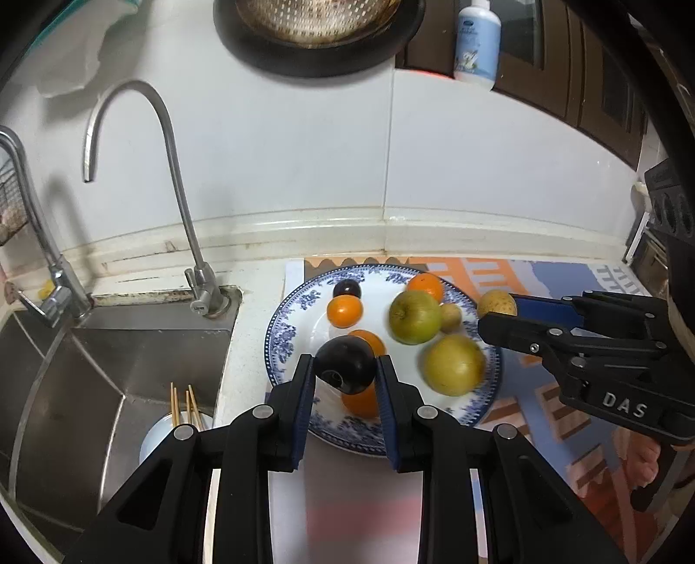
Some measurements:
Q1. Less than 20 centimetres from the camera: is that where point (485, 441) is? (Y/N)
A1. Y

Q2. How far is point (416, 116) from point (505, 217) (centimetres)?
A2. 21.9 centimetres

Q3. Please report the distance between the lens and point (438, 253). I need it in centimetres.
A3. 37.1 centimetres

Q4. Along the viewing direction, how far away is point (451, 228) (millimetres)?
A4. 352 millimetres

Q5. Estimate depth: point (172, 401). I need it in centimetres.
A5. 32.2 centimetres

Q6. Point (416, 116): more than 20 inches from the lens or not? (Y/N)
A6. N

